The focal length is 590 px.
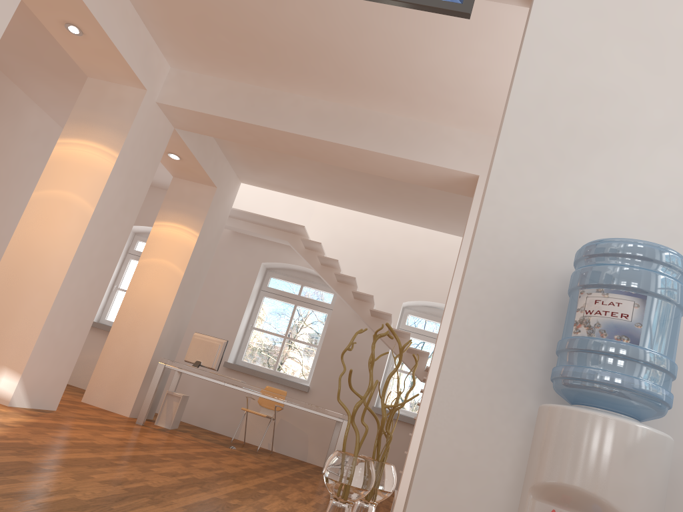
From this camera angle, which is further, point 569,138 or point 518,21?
point 518,21

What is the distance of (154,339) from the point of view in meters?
7.11

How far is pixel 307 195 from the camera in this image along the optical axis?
811 cm

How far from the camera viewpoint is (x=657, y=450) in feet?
5.78

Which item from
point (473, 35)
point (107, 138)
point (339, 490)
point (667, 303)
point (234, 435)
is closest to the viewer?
point (667, 303)

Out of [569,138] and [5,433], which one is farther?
[5,433]

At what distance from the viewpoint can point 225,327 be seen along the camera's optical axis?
906 centimetres

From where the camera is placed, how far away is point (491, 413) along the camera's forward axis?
88.4 inches

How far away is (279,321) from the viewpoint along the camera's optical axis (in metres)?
11.2

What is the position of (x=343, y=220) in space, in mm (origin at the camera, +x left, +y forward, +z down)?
(-37, 9405, -567)

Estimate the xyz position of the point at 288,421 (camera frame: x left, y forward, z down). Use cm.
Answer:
(77, 855, 239)

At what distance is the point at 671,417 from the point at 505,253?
0.85m

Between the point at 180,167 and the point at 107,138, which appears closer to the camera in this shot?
the point at 107,138

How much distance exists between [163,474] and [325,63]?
3397mm

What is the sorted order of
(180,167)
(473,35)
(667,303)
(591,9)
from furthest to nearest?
(180,167) → (473,35) → (591,9) → (667,303)

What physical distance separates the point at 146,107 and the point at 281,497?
368cm

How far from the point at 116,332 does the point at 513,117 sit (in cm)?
596

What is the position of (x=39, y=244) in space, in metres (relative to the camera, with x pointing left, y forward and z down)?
(2.63, 5.15, -0.10)

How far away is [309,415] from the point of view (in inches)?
337

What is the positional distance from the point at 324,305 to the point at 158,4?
546cm

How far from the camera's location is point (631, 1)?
107 inches

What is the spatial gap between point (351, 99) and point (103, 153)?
2.31m

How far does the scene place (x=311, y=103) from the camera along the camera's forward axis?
5546 mm
